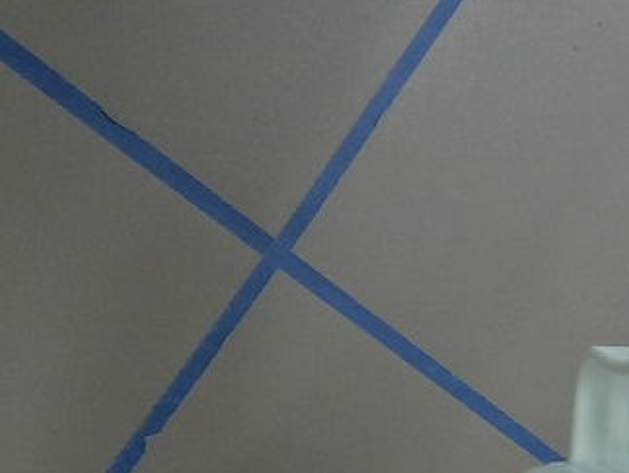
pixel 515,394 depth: 19 inches
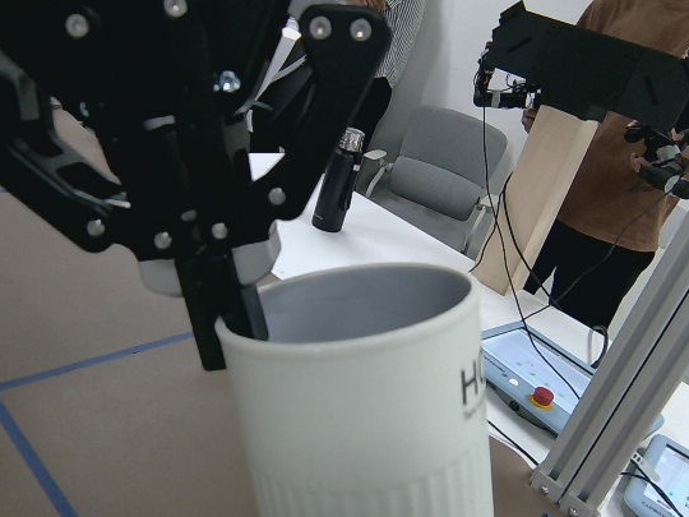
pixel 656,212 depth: 57 inches
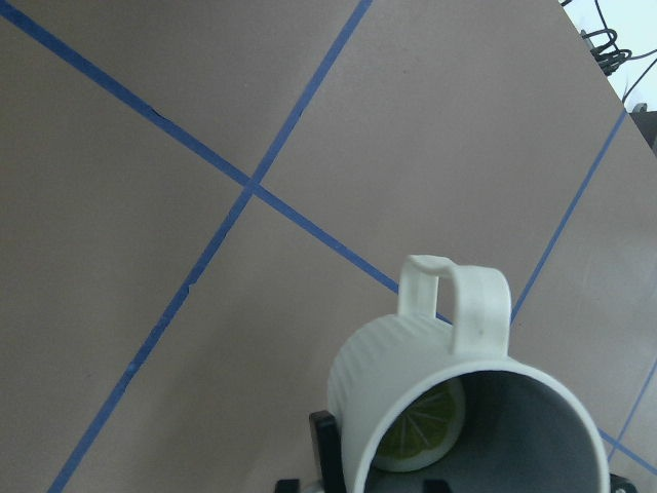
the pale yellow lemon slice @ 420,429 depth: 10 inches
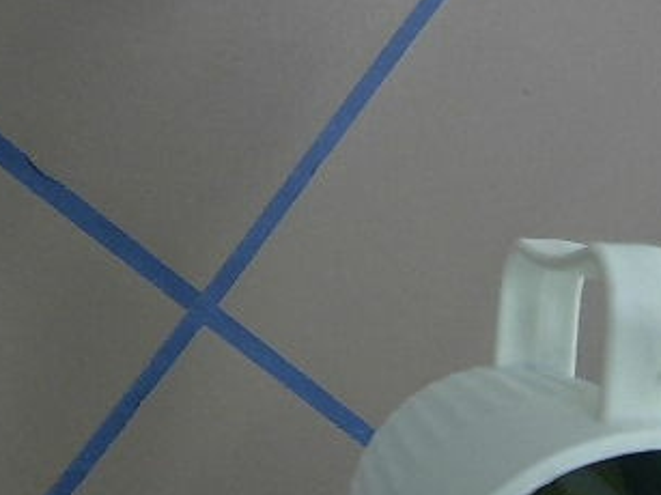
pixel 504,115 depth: 20 inches
